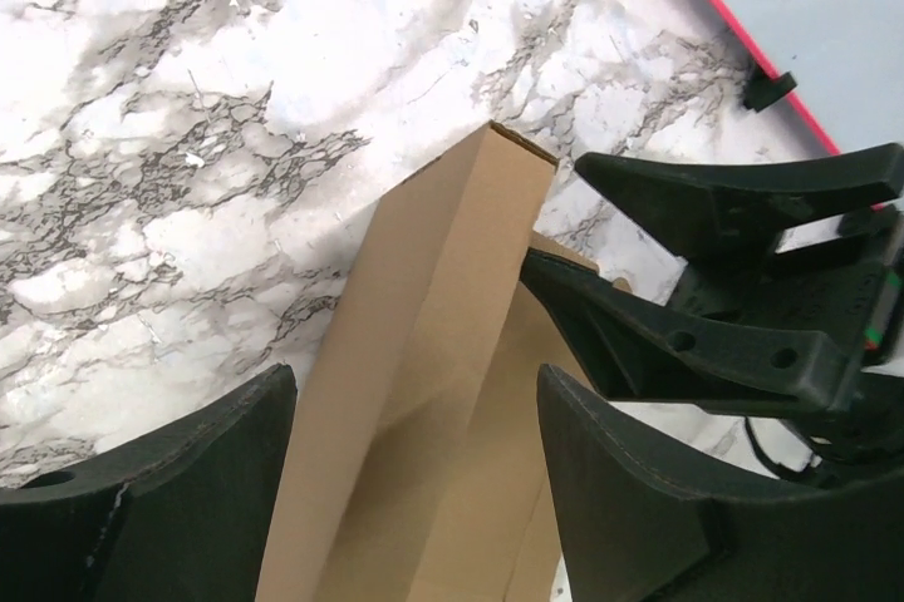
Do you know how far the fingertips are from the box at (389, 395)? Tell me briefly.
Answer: The box at (389, 395) is located 1.0 inches from the end effector's fingertips.
